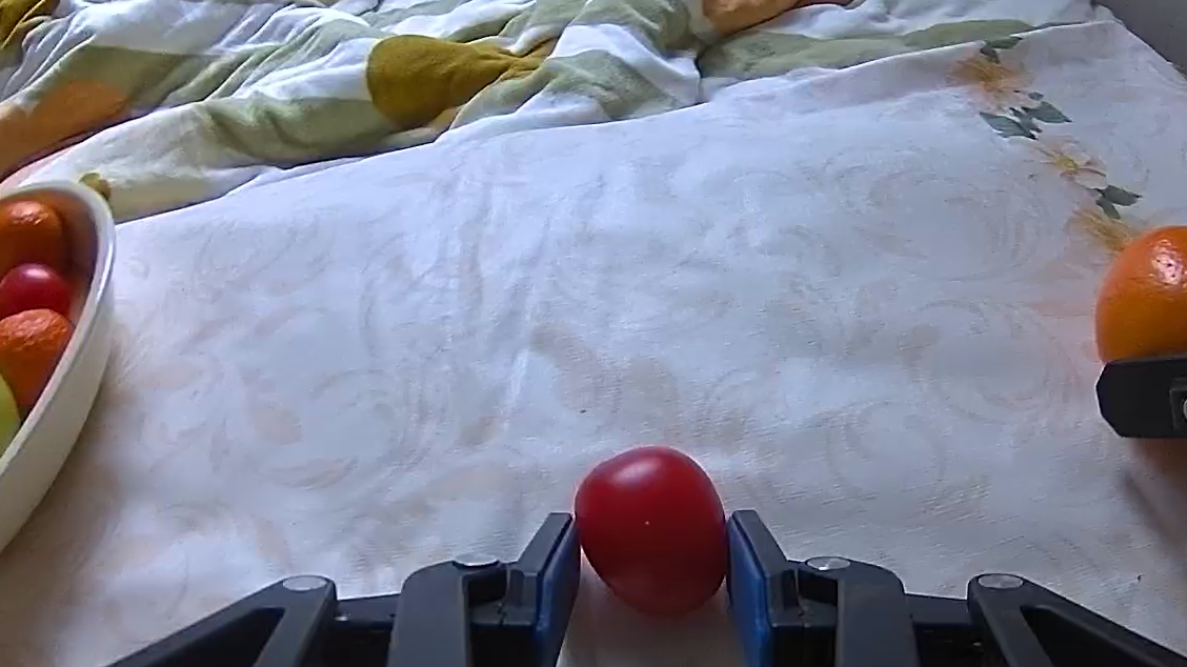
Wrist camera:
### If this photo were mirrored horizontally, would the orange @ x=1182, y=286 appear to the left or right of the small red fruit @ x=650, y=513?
left

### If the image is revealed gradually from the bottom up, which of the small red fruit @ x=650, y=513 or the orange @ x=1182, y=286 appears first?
the small red fruit

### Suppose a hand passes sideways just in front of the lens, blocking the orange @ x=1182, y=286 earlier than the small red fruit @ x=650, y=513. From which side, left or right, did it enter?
right

